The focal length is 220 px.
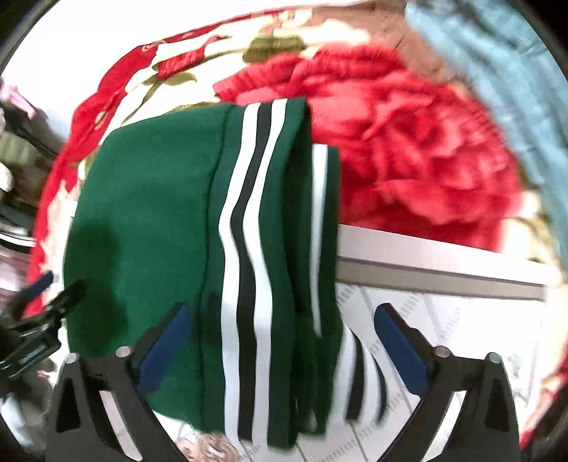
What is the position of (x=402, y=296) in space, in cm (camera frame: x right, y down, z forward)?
(10.1, 4.7, 16.0)

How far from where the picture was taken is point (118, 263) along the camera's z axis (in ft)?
0.40

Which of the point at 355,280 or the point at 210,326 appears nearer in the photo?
the point at 210,326

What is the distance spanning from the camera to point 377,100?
0.20 m

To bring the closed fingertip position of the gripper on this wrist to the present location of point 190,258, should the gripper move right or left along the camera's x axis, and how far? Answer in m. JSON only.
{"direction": "left", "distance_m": 0.060}

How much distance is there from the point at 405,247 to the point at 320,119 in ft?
0.50

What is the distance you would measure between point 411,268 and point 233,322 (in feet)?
0.49

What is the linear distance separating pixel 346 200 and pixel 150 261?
0.16 metres

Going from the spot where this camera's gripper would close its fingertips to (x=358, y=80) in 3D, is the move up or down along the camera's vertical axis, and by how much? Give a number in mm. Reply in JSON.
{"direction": "up", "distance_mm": 240}

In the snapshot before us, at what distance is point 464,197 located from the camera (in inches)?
6.42

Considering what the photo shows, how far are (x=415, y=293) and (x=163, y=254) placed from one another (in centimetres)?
19.9

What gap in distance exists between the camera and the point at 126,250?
0.12 metres

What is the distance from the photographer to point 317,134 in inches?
7.66

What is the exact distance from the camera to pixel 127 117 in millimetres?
260

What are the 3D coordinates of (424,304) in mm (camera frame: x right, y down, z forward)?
(124, 57, 155)

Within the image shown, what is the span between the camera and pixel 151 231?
127 mm

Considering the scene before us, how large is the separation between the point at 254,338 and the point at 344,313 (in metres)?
0.09

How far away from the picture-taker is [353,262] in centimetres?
17.0

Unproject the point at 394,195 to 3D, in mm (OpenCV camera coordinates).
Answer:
(99, -40, 172)

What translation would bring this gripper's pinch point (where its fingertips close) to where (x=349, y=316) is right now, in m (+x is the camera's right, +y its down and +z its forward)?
(0.052, 0.025, 0.031)

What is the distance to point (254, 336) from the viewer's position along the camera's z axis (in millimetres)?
107

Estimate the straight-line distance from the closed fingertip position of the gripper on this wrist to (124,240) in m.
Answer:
0.12

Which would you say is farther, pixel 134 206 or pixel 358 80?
pixel 358 80

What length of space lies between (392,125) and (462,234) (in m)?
0.14
